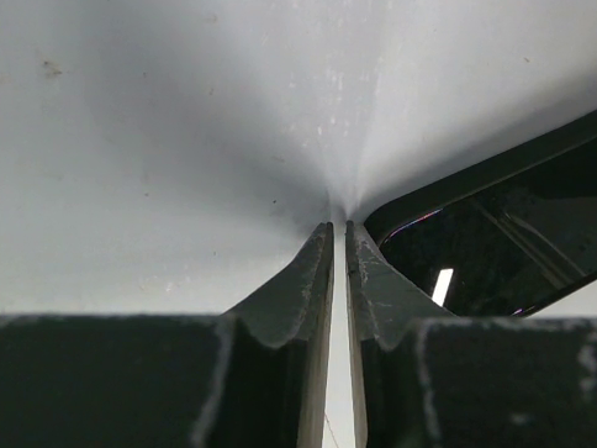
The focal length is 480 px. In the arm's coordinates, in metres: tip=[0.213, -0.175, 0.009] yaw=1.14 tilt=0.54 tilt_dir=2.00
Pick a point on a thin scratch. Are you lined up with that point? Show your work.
Thin scratch: at (337, 446)
Going straight down, the gripper lands at: (334, 230)
Gap right in the picture ≈ 0.000 m
Gap up in the picture ≈ -0.107 m
Picture right, in the arm's axes = (cos(yaw), sin(yaw)) = (cos(1.14), sin(1.14)) = (0.418, 0.909)
Picture up, in the arm's axes = (-sin(yaw), cos(yaw)) = (-0.909, 0.418)
Move = gap right * picture right + gap up * picture up = 0.000 * (0.418, 0.909) + (-0.107) * (-0.909, 0.418) = (0.097, -0.045) m
Goal = tip + move = (0.213, -0.175) + (0.097, -0.045) = (0.310, -0.220) m
Distance to move = sqrt(0.097^2 + (-0.045)^2) = 0.107 m
Lined up (within 0.02 m)? 0.107 >= 0.02, so no
